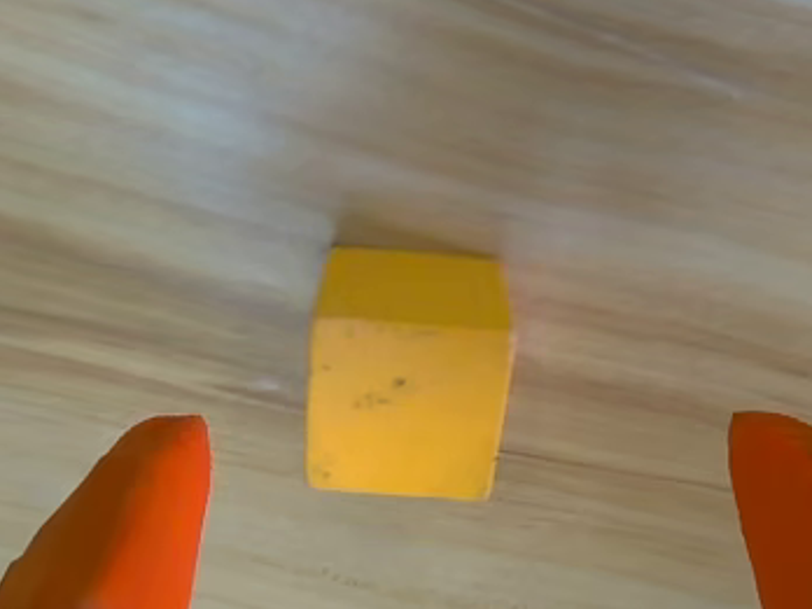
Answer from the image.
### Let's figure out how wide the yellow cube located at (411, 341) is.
In reality, the yellow cube located at (411, 341) is 3.9 cm wide.

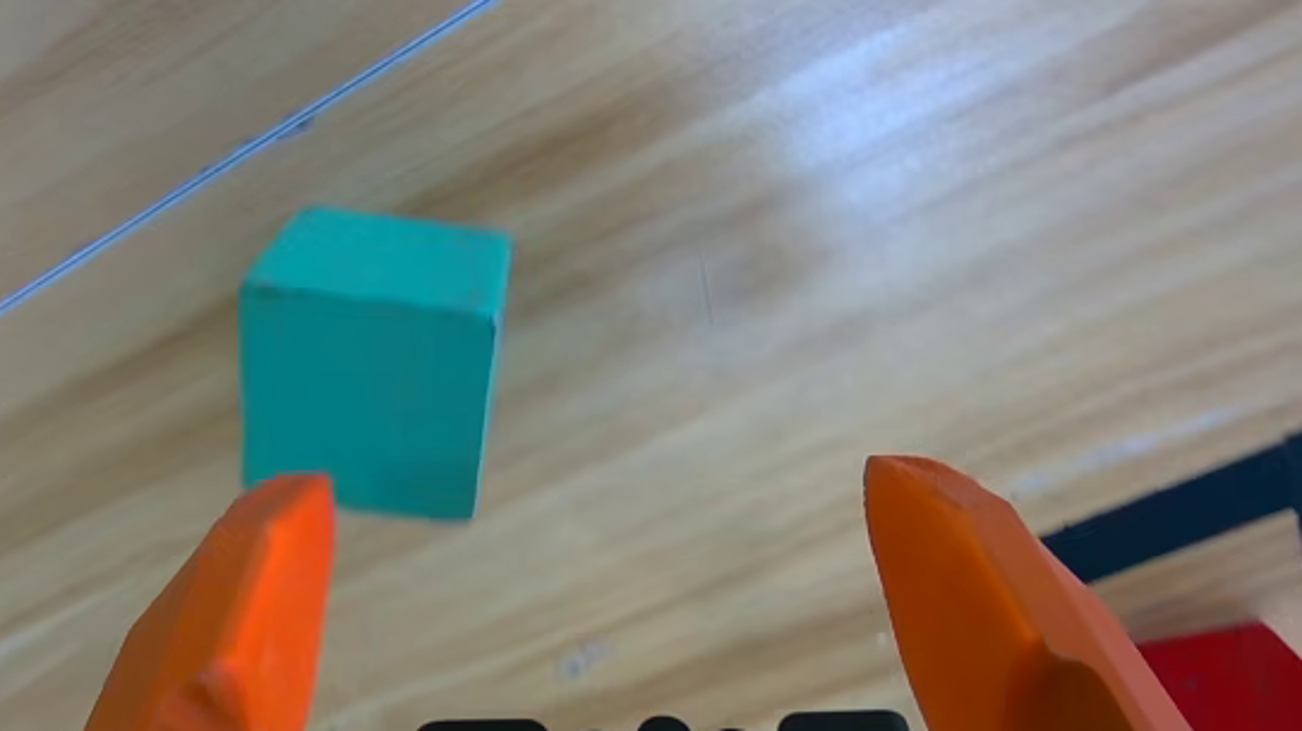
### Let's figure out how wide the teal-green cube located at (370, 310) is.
In reality, the teal-green cube located at (370, 310) is 3.9 cm wide.

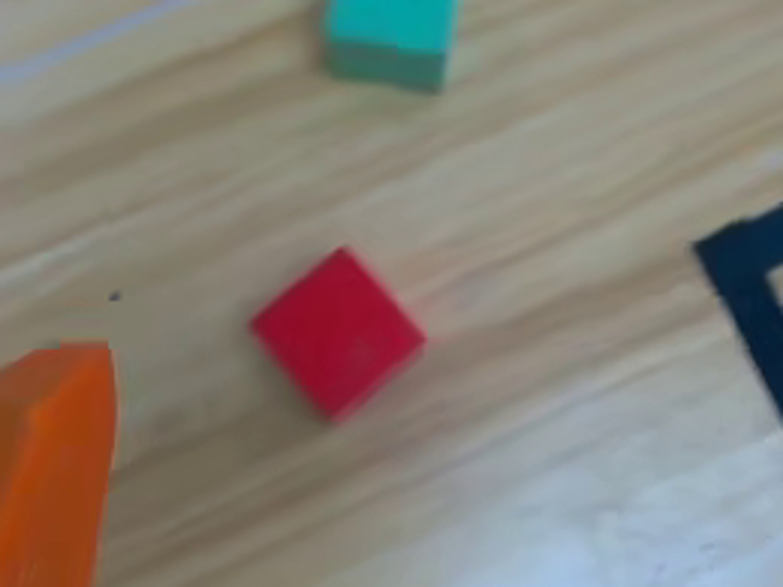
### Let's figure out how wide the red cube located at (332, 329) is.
In reality, the red cube located at (332, 329) is 4.0 cm wide.

